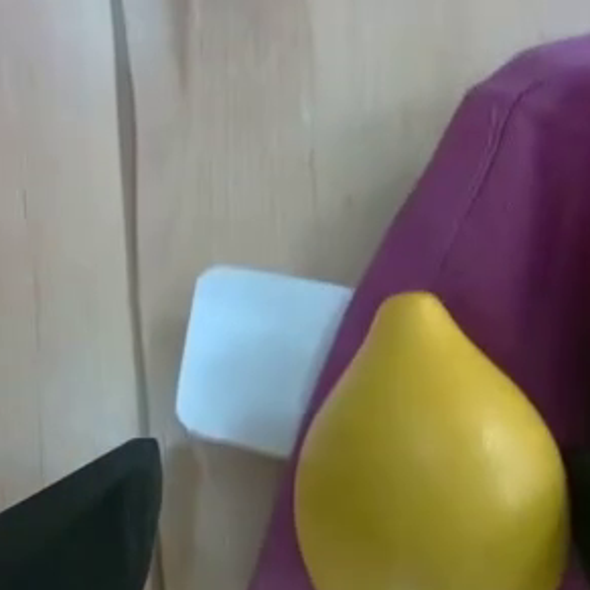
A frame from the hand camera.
**When the yellow lemon at 428,495 is moved to the small white tag at 256,365, does it go right or left in the photo?
A: right
B: left**
B

**Is the small white tag at 256,365 too wide for a 14 mm grip?
A: Yes
B: No**
A

**Which direction in the image, down or up, should the small white tag at 256,365 be moved toward the yellow lemon at 428,495?
A: down
B: up**
A

